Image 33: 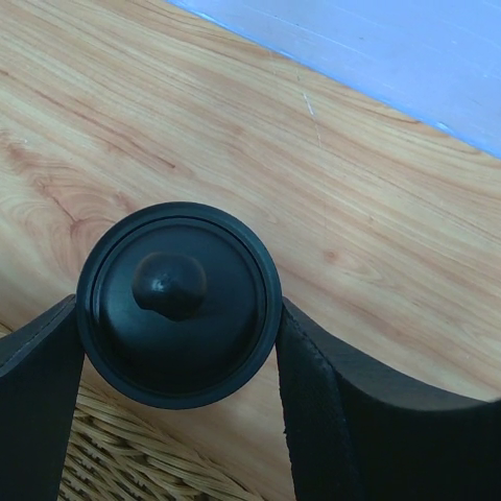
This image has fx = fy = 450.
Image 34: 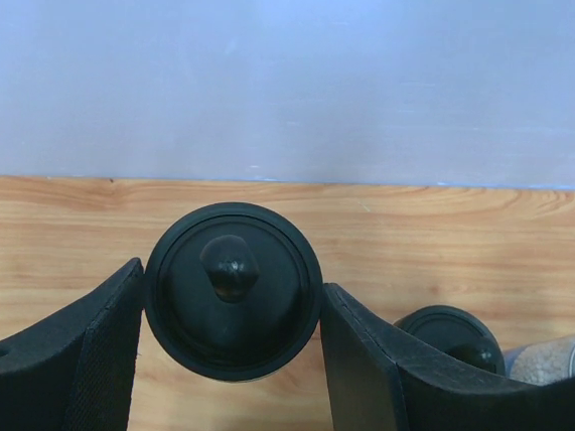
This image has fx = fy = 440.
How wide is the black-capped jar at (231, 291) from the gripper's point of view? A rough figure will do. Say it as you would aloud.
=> Five centimetres
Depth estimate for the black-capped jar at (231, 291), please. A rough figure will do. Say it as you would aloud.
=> Twelve centimetres
